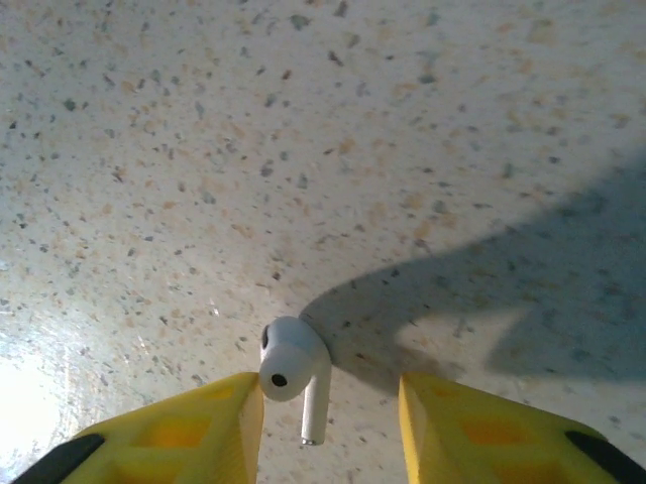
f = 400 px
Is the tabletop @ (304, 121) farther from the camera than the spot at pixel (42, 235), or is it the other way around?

the spot at pixel (42, 235)

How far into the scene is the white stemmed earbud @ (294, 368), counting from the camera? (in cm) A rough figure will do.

9 cm

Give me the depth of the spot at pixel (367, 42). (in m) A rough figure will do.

0.09 m

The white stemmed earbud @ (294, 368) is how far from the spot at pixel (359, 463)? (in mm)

39 mm

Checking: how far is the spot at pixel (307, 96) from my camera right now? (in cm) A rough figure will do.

9 cm

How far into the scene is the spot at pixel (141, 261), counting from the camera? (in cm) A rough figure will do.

12 cm

